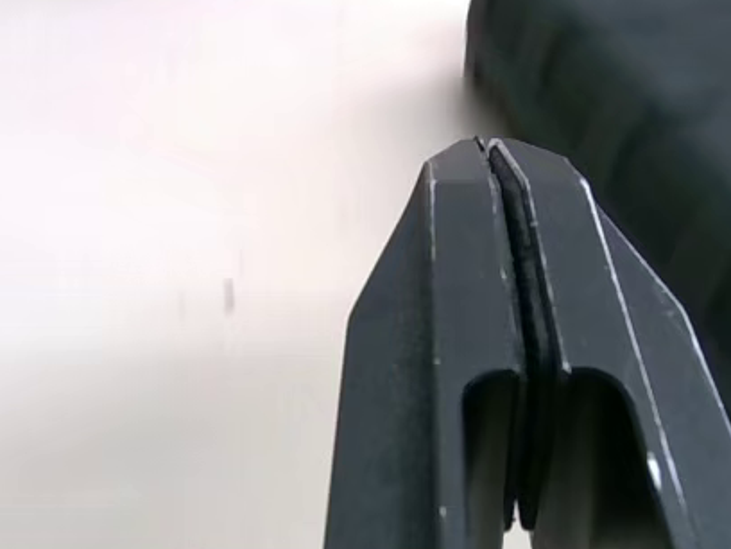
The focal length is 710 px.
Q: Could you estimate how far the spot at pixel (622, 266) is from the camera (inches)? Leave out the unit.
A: 2.6
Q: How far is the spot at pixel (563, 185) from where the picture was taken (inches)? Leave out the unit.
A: 2.9
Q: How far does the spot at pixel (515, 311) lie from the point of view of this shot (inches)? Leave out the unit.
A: 2.4
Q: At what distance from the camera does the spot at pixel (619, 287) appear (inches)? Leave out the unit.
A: 2.5
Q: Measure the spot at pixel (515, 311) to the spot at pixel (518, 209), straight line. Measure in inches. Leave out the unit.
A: 0.6
